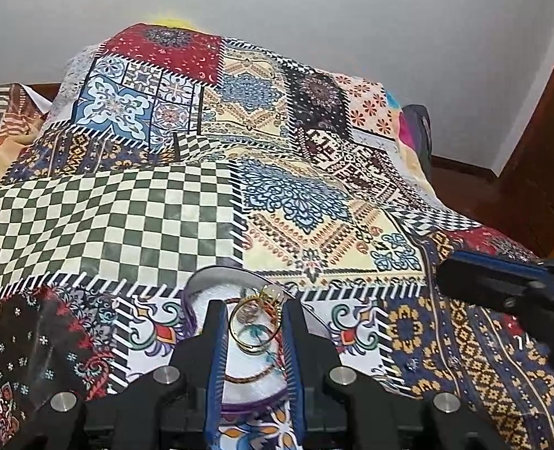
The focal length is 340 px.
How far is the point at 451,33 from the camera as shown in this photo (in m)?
1.34

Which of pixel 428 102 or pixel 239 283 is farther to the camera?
pixel 428 102

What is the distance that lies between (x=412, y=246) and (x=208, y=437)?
11.48 inches

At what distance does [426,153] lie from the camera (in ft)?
4.95

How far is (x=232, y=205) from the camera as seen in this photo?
289 millimetres

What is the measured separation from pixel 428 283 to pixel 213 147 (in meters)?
0.31

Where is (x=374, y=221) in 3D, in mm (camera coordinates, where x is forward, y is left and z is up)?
(348, -103, 4)

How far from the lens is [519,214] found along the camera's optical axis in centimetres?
172.4

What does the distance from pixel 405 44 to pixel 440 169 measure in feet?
2.74

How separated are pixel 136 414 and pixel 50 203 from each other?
0.911ft

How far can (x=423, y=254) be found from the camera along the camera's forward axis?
311 mm

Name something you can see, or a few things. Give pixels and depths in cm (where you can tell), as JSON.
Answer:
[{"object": "gold ring", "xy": [253, 330]}, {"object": "patchwork quilt", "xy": [155, 222], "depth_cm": 26.1}]

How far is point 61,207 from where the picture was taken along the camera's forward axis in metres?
0.27

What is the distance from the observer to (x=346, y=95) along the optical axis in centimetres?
71.9

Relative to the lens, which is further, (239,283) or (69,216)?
(69,216)

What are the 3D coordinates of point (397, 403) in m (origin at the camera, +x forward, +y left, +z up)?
(0.071, -0.030, -0.043)

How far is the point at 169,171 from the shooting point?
30.7 centimetres
